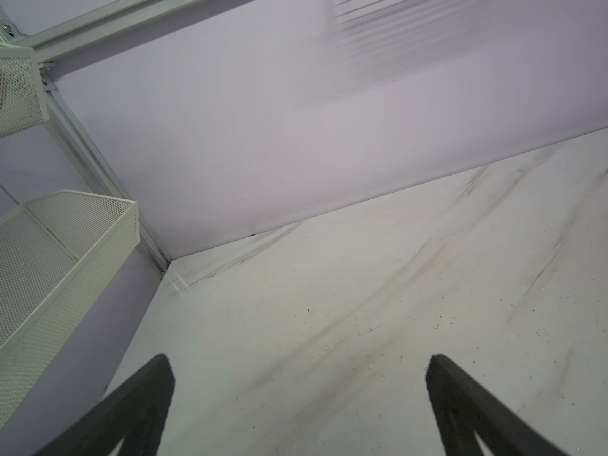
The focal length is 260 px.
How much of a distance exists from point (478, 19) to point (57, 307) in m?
0.668

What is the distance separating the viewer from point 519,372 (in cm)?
24.0

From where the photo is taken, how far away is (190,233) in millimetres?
586

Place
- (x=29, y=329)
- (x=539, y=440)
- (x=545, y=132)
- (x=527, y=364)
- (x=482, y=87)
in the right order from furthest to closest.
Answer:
(x=545, y=132), (x=482, y=87), (x=527, y=364), (x=29, y=329), (x=539, y=440)

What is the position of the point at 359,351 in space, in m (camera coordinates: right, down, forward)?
(0.064, 0.134, 0.300)

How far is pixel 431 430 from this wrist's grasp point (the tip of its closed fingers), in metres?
0.208

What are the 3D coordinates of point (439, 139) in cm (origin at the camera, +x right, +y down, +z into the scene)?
(27.1, -16.7, 51.2)

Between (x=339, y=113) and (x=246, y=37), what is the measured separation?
7.62 inches

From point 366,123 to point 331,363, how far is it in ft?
1.288

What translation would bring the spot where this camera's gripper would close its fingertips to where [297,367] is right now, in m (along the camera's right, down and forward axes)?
(-0.008, 0.107, 0.212)

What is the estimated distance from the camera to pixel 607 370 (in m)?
0.222

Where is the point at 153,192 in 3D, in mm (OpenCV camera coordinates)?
(-312, -69, 531)

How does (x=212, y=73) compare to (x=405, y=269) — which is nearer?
(x=405, y=269)

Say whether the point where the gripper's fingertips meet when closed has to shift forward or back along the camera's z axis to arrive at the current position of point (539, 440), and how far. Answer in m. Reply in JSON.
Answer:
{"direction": "back", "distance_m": 0.032}

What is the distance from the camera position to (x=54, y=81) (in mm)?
421

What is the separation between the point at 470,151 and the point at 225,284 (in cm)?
54.9

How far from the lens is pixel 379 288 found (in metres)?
0.357

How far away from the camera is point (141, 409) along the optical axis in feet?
0.245

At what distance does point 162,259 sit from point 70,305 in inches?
13.49

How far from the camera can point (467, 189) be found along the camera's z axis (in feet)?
1.522

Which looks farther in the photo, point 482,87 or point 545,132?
point 545,132

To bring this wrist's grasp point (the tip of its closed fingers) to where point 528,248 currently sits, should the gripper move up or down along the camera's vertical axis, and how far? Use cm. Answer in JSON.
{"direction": "up", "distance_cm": 2.4}

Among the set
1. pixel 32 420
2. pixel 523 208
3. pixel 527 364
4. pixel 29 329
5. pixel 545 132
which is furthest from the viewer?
pixel 545 132

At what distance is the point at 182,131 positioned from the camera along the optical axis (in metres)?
0.475

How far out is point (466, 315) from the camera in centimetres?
29.4

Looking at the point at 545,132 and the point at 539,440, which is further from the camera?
the point at 545,132

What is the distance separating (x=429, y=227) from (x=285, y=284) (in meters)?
0.252
